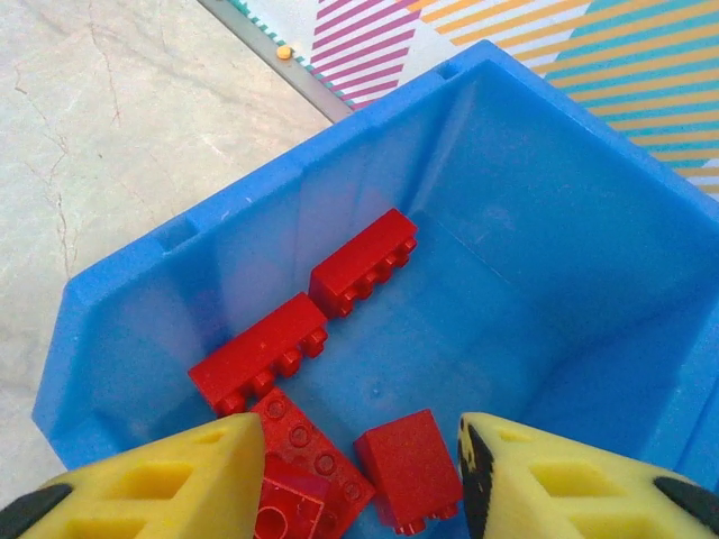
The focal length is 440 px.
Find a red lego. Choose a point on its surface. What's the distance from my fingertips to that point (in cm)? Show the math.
Where the fingertips would meet: at (361, 437), depth ≈ 9.3 cm
Red lego: at (406, 459), depth ≈ 18.2 cm
Forward = object depth − fingertip depth = 18.2 − 9.3 = 8.9 cm
Right of the fingertips ≈ 2.0 cm
Down from the fingertips ≈ 4.3 cm
Straight-line distance = √(forward² + right² + down²) = √(8.9² + 2.0² + 4.3²) = 10.1 cm
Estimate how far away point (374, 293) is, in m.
0.254
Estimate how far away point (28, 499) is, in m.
0.060
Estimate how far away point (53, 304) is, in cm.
22.5
